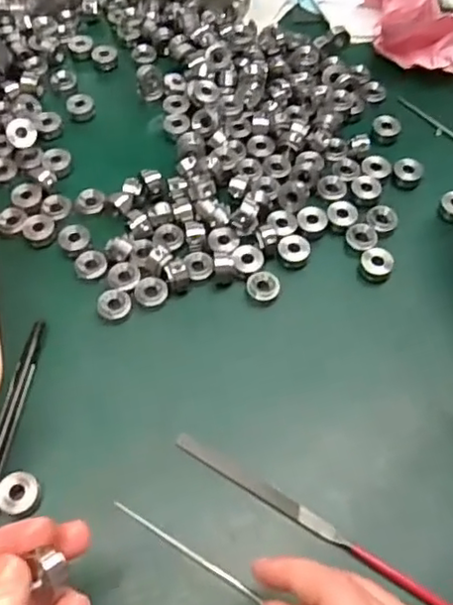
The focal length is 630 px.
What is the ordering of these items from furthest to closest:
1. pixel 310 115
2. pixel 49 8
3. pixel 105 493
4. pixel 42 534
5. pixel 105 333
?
1. pixel 49 8
2. pixel 310 115
3. pixel 105 333
4. pixel 105 493
5. pixel 42 534

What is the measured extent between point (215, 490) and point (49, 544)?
10.5 cm

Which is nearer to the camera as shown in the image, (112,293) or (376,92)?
(112,293)

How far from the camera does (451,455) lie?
1.110ft

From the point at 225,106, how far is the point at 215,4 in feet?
0.411

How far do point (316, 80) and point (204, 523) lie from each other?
0.322m

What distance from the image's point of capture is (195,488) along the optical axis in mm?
326

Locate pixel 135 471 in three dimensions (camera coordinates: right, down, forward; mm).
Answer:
(-47, 86, 331)

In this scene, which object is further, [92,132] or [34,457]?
[92,132]

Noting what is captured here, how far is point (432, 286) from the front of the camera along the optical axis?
38.3 cm

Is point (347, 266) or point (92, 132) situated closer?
point (347, 266)

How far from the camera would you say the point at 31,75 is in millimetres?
455

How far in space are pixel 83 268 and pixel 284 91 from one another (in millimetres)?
198

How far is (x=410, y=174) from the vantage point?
42.2 centimetres

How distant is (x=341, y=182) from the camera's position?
16.42 inches

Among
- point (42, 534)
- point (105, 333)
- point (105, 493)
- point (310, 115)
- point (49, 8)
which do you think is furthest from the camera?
point (49, 8)

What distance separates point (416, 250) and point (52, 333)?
0.229 meters

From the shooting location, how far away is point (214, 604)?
297 millimetres

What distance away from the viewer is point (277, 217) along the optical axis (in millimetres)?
398

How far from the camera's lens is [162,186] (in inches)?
16.10

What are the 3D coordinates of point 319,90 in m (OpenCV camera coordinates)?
(0.069, -0.156, 0.459)

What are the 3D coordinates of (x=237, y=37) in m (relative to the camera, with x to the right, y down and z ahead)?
(0.008, -0.202, 0.471)

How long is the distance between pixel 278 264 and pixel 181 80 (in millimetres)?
173
